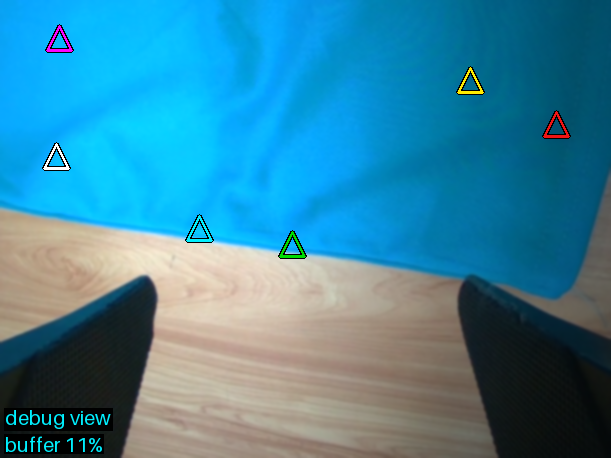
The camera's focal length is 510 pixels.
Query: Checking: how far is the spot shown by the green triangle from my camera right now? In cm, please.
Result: 25.7
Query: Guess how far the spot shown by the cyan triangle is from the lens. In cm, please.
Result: 27.3
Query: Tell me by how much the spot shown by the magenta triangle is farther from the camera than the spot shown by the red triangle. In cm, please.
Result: 6.2
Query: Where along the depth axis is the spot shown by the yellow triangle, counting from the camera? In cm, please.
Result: 20.1
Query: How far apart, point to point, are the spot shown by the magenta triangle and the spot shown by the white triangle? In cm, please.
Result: 6.6
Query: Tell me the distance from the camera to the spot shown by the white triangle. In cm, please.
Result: 28.8
